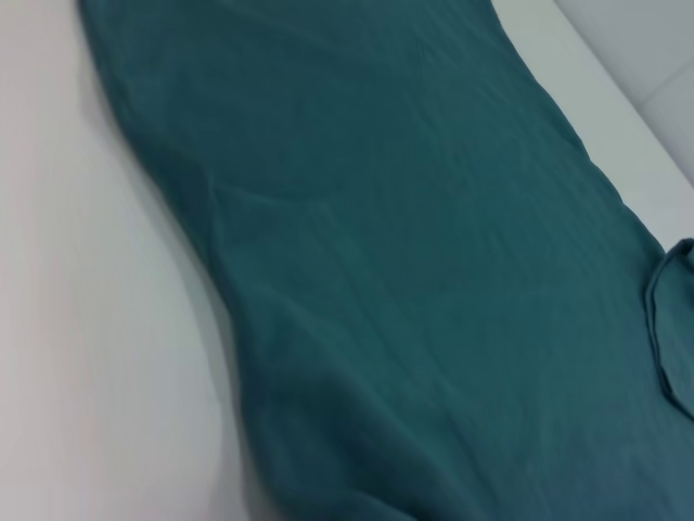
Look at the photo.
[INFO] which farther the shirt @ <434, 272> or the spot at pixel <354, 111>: spot at pixel <354, 111>
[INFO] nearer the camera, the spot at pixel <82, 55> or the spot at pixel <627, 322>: spot at pixel <82, 55>
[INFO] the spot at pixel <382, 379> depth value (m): 0.298
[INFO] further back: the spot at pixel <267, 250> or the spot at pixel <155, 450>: spot at pixel <267, 250>
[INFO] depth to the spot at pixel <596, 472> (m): 0.358
